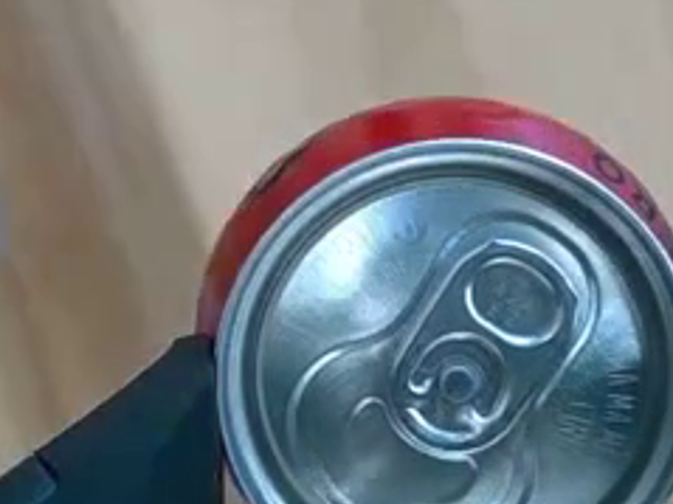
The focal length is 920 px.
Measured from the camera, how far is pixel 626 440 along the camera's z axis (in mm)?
102

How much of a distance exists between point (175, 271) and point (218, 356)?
0.260 meters

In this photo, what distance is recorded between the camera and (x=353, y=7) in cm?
29.1

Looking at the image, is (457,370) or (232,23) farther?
(232,23)

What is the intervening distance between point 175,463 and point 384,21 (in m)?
0.233

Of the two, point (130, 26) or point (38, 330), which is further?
point (38, 330)

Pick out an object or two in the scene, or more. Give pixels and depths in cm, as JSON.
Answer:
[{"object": "red can", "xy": [454, 381], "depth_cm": 10.3}]

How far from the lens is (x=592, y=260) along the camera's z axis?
0.101m

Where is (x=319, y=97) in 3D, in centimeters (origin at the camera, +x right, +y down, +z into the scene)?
(-0.5, -5.0, 29.6)

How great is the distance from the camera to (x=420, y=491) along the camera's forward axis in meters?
0.104

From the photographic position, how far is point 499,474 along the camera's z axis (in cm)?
10.3

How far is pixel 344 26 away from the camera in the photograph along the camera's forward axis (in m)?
0.292

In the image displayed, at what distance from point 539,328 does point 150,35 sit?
22.3 centimetres

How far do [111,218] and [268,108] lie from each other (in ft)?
0.293

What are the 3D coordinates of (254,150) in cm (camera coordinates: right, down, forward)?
(-2.6, -3.3, 30.0)

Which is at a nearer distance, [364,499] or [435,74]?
[364,499]

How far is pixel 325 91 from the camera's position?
0.296m

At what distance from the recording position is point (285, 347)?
0.338ft
